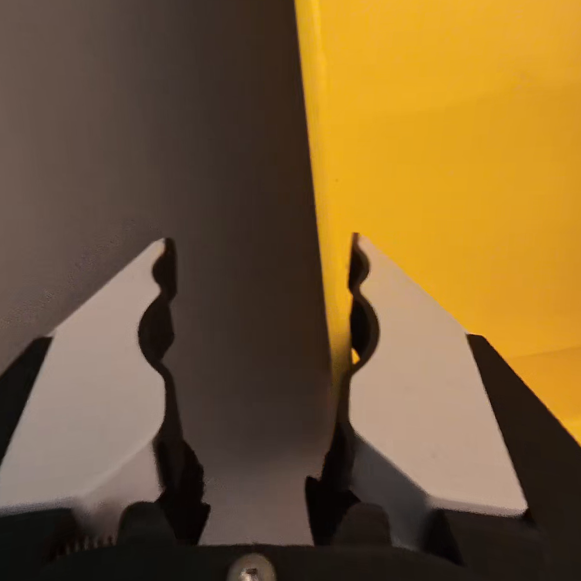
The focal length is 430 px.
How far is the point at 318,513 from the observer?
239 millimetres

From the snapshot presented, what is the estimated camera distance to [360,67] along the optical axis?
177mm

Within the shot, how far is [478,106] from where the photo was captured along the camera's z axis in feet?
0.61

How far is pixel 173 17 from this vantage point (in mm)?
165

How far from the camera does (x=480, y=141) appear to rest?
0.19 m

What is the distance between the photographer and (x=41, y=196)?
17.9cm

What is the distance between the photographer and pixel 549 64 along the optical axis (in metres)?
0.18

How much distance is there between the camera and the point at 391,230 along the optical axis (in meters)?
0.20
